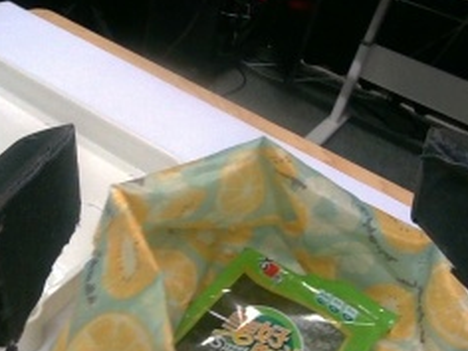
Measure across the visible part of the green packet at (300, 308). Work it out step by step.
True span ≈ 13.1 cm
Opposite edges: (189, 308), (381, 308)
Apparent span = 381 − 189 = 192 px
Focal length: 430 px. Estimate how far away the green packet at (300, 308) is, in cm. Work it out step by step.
Distance from the camera = focal length × true span / apparent span = 430 × 13.1 / 192 = 29.3 cm
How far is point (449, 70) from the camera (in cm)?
168.1
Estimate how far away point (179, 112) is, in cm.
53.1
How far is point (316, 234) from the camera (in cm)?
29.3
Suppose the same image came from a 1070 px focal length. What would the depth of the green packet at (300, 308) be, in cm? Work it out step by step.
Distance from the camera = focal length × true span / apparent span = 1070 × 13.1 / 192 = 73.0 cm
